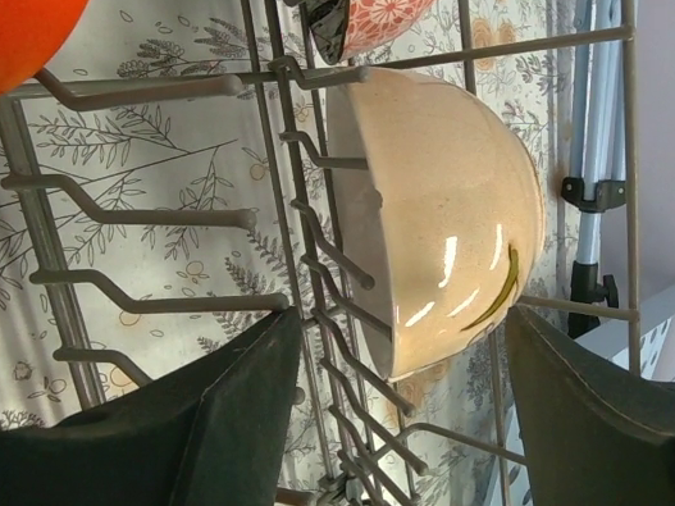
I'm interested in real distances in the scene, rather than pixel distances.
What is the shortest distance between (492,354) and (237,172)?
26.4 cm

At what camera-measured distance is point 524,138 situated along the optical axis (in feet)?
1.530

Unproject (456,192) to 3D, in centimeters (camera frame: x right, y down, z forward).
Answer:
(3.5, -1.8, 15.9)

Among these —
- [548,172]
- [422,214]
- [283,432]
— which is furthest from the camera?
[548,172]

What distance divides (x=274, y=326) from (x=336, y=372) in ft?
0.623

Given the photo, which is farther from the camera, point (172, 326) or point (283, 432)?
point (172, 326)

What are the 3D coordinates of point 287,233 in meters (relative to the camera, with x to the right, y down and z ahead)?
(-0.025, -0.010, 0.291)

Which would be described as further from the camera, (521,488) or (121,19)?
(521,488)

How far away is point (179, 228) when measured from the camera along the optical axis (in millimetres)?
253

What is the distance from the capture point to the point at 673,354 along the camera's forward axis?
2.151ft

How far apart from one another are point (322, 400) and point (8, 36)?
0.809ft

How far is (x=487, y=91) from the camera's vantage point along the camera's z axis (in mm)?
418

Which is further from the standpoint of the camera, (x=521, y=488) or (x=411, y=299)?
(x=521, y=488)

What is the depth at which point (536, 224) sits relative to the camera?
18.2 centimetres

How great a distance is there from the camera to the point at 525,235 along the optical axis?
0.574ft

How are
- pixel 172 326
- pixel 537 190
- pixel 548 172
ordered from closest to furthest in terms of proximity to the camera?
pixel 537 190 → pixel 172 326 → pixel 548 172

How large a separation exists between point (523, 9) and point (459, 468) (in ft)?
1.262

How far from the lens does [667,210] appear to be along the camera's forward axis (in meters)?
0.620

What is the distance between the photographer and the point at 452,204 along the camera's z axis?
0.158m

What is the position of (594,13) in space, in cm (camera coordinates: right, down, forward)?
(22.8, -21.3, 45.7)

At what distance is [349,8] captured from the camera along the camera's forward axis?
16.7 cm

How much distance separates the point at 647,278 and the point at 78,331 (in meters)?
0.657

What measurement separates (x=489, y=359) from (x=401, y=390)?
117 mm
